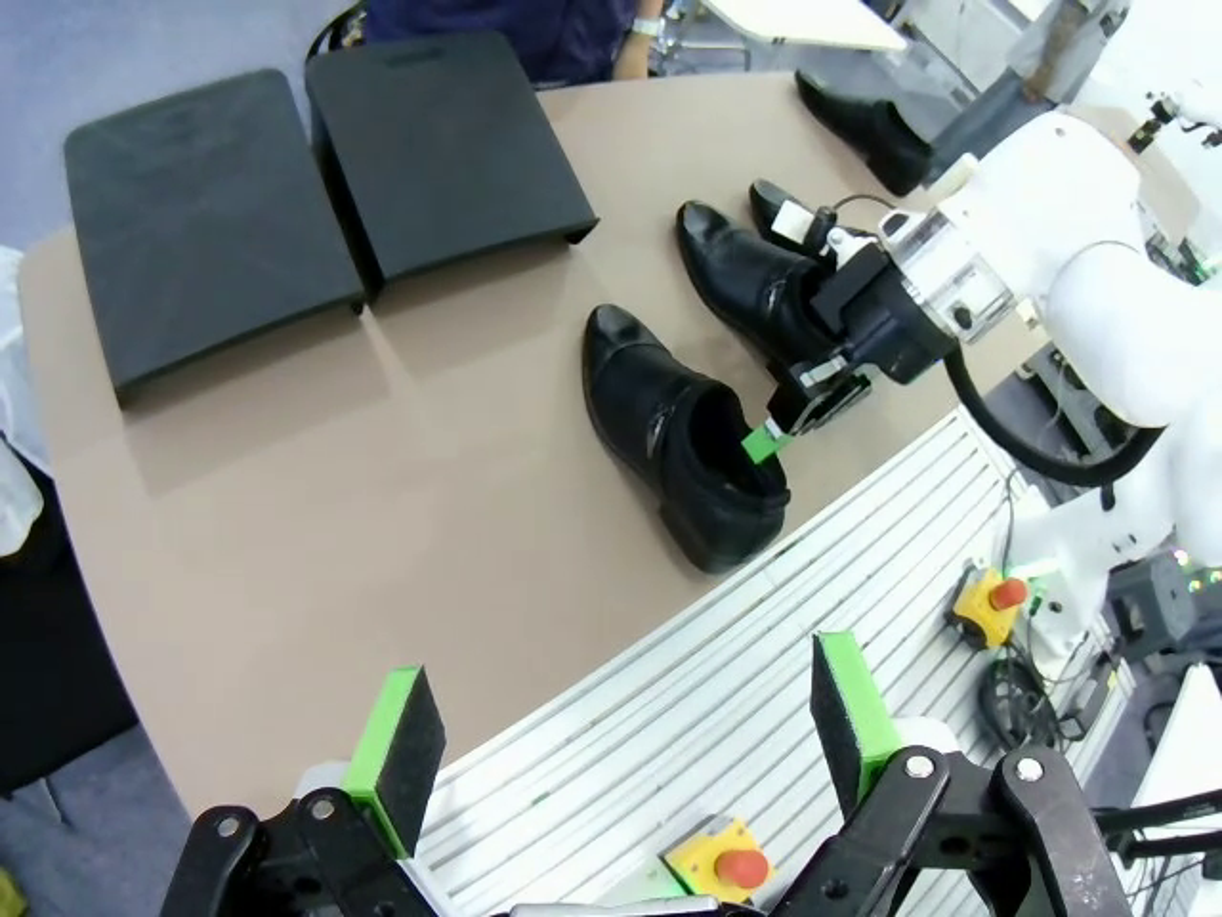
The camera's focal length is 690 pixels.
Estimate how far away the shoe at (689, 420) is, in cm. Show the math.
Physical span ≈ 10.3 cm
Edge pixels: (628, 466), (731, 390)
Apparent span = √((731 − 628)² + (466 − 390)²) = 128 px
Depth = focal length × physical span ÷ apparent span = 690 × 10.3 ÷ 128 = 55.5 cm
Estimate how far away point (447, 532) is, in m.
0.520
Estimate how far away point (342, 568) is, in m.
0.481
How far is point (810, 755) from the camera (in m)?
0.693
